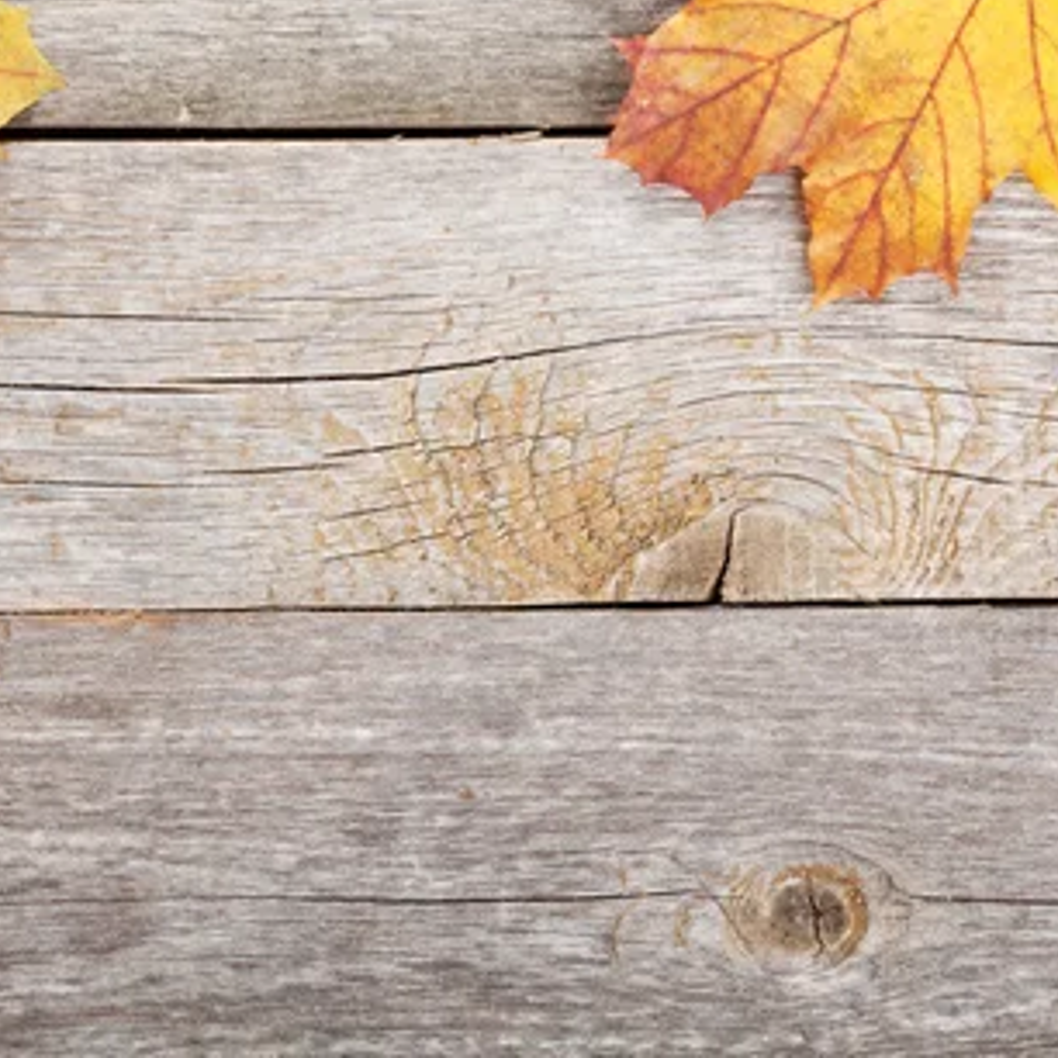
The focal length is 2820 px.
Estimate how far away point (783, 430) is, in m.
0.551
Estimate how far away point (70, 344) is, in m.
0.544
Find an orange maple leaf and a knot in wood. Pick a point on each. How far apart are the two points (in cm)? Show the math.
Orange maple leaf: at (855, 15), depth ≈ 52.6 cm
Knot in wood: at (803, 914), depth ≈ 55.1 cm
Offset across the image ≈ 17.3 cm
Depth offset = 55.1 - 52.6 = 2.5 cm
Total distance = √(offset across the image² + depth offset²) = √(17.3² + 2.5²) = 17.5 cm
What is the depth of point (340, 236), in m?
0.547
